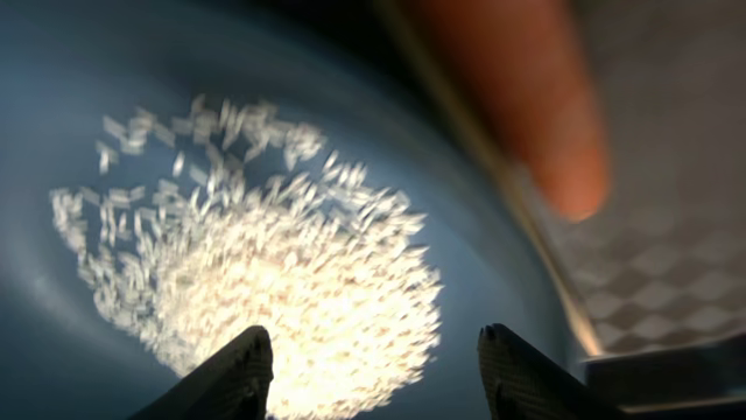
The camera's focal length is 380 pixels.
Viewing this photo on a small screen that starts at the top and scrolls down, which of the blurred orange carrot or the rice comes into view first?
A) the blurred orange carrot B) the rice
A
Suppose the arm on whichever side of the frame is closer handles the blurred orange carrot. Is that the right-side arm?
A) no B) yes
B
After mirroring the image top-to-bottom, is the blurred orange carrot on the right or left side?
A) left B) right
B
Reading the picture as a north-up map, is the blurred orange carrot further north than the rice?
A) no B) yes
B
